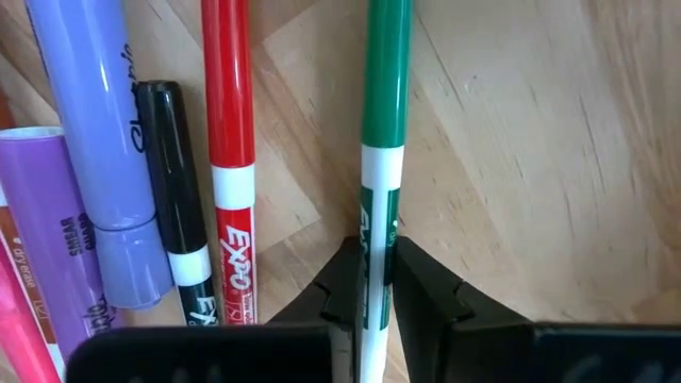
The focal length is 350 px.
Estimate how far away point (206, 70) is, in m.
0.083
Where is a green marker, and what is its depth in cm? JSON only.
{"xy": [386, 92], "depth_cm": 7.9}
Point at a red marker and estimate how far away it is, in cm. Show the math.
Position in the image: (232, 180)
Endpoints: (212, 162), (253, 160)
Apparent size = √((253 - 212)² + (162 - 160)²) = 41 px
Actual size ≈ 1.1 cm
Depth = focal length × actual size / apparent size = 350 × 1.1 / 41 = 9.4 cm
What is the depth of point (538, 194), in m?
0.104
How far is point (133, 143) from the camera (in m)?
0.089
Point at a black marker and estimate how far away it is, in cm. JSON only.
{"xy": [160, 94], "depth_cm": 8.5}
